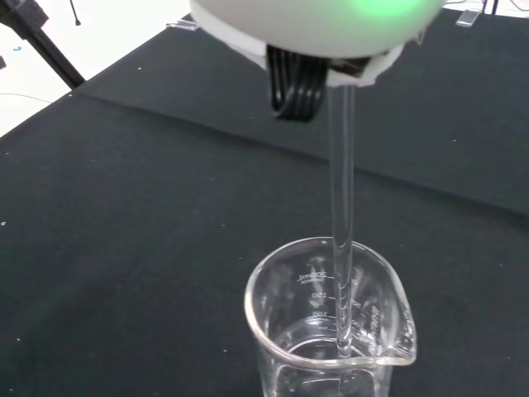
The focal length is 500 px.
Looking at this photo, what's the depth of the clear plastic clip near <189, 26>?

664 millimeters.

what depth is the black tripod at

536 millimeters.

